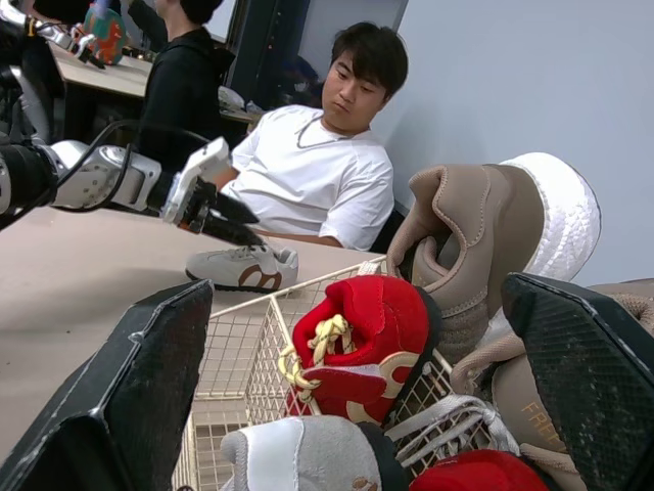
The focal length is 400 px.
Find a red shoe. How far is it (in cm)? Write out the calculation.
Location: (364, 343)
Edges: (320, 409), (402, 280)
Size in pixels = √((402 − 320)² + (409 − 280)²) = 153 px
Physical size ≈ 8.7 cm
Distance = focal length × physical size ÷ size in pixels = 400 × 8.7 ÷ 153 = 22.7 cm
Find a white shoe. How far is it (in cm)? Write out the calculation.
Location: (258, 268)
Edges: (186, 269), (297, 269)
Size in pixels = 297 − 186 = 111 px
Physical size ≈ 15.1 cm
Distance = focal length × physical size ÷ size in pixels = 400 × 15.1 ÷ 111 = 54.4 cm
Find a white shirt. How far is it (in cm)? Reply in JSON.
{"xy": [325, 186], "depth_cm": 100.5}
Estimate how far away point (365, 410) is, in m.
0.221
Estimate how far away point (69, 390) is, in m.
0.060
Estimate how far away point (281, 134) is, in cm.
109.5
